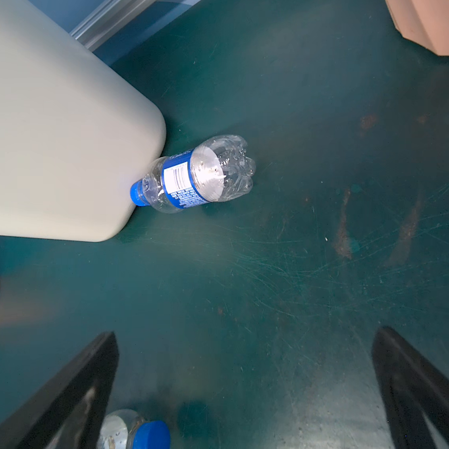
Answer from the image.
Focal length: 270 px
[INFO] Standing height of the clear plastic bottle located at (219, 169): 59 mm
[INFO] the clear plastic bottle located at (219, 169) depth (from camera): 252 mm
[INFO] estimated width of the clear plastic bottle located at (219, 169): 52 mm
